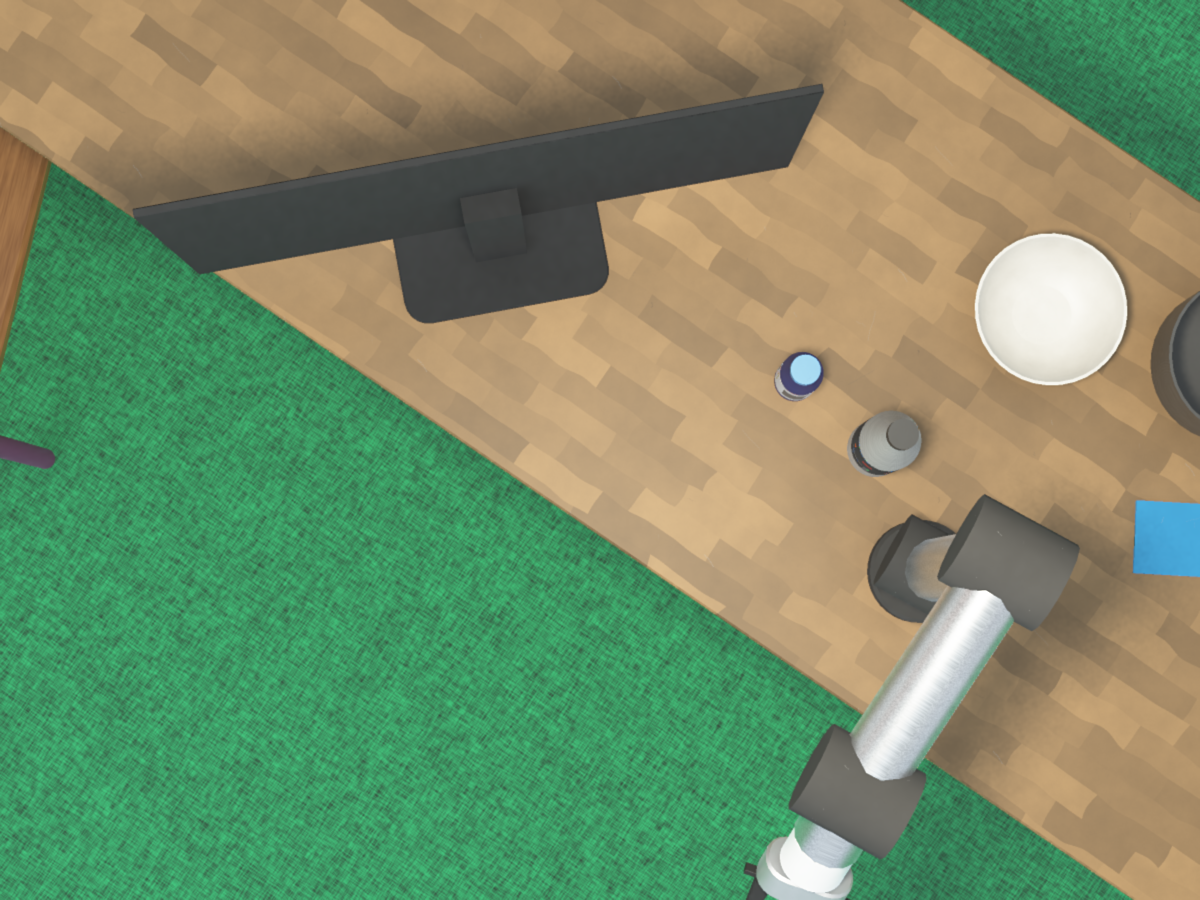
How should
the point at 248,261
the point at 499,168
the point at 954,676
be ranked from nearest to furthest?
the point at 954,676 → the point at 499,168 → the point at 248,261

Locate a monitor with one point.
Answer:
[489, 204]

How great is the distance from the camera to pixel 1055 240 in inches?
103.19

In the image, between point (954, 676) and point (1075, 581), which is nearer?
point (954, 676)

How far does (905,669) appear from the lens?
2093 millimetres

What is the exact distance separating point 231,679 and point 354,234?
108.9cm

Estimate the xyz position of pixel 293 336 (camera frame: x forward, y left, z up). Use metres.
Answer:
(3.436, 0.421, 0.156)

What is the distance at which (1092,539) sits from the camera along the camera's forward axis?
2.648 metres

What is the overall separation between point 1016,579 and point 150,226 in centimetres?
82.5

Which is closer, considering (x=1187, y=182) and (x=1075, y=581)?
(x=1075, y=581)

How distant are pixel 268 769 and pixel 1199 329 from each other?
143.0 centimetres

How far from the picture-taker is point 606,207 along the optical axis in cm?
266.5

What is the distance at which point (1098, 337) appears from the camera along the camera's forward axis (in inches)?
103.88

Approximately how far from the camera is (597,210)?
265.6 centimetres

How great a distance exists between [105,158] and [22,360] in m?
0.833

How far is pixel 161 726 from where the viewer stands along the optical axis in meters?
3.402

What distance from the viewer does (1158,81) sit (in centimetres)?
346.8

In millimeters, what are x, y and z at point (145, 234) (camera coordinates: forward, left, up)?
(3443, 625, 296)
